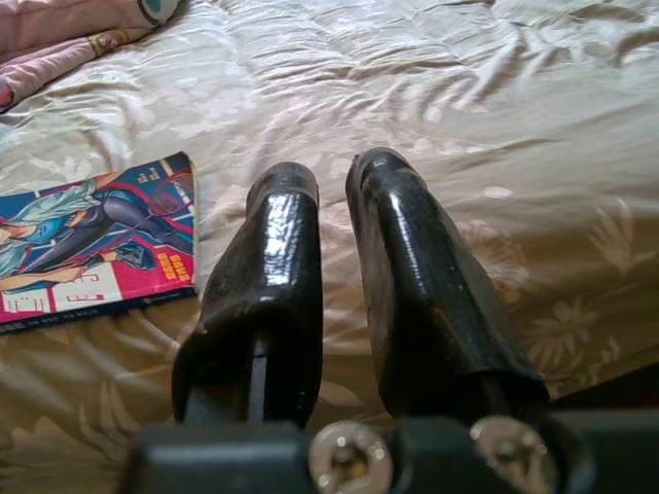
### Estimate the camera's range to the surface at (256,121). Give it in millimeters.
466

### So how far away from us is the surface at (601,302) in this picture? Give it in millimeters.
350

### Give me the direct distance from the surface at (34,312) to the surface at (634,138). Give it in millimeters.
534

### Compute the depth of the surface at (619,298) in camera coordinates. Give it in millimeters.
354

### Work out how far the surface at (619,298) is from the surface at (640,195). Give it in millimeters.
91

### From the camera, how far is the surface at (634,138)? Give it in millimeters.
389

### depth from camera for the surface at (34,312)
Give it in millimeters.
288

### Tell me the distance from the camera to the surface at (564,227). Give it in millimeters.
331

